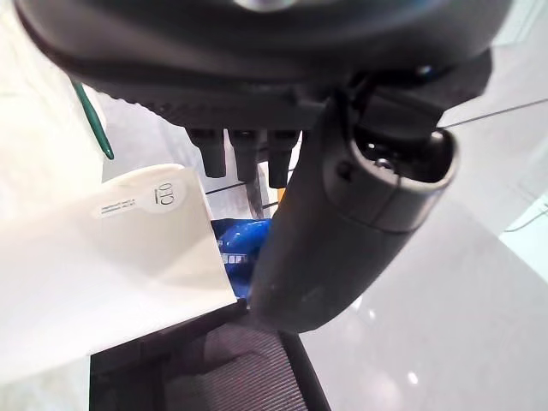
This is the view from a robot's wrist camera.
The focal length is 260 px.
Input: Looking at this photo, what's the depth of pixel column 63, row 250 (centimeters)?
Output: Around 10.9 cm.
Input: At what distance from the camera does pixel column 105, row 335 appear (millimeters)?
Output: It's 92 mm away.
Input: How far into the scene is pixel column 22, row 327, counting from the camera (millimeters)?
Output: It's about 93 mm away.
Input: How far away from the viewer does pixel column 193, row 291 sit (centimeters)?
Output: I'd say 10.3 cm.
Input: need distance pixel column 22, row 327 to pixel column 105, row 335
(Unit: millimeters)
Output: Somewhere around 32 mm.
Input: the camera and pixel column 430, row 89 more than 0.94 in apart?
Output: yes
